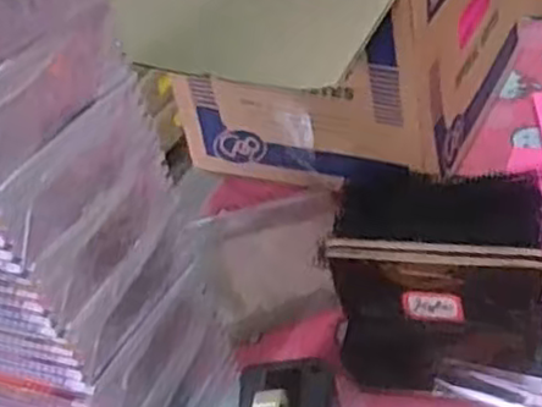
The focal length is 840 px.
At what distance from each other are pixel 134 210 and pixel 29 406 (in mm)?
165

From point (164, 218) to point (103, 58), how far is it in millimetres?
144

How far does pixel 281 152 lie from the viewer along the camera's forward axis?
1107mm

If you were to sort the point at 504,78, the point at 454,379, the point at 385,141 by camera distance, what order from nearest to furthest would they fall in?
the point at 454,379, the point at 385,141, the point at 504,78

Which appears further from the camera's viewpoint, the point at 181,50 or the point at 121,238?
the point at 181,50

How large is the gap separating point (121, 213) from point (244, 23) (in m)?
0.279

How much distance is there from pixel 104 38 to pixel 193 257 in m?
0.212

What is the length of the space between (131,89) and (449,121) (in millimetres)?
497

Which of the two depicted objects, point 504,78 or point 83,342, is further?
point 504,78

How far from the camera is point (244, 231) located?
1.142 m

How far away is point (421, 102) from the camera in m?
0.929

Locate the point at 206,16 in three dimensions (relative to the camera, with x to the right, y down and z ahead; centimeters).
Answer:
(-6.1, -18.4, 84.9)

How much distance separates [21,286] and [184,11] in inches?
14.81

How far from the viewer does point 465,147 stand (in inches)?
43.38

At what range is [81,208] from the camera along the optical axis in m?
0.602

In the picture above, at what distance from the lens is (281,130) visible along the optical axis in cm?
110.1

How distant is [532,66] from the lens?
1235 mm

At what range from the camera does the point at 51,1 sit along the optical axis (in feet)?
1.791

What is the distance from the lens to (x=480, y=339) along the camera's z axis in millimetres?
789

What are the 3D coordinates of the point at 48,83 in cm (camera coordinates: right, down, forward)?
(-13.7, -7.5, 55.6)

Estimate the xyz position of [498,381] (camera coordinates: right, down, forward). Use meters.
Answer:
(0.214, 0.168, 0.776)

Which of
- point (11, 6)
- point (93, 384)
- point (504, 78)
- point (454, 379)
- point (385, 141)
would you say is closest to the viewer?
point (11, 6)

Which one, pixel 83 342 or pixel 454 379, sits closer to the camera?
pixel 83 342
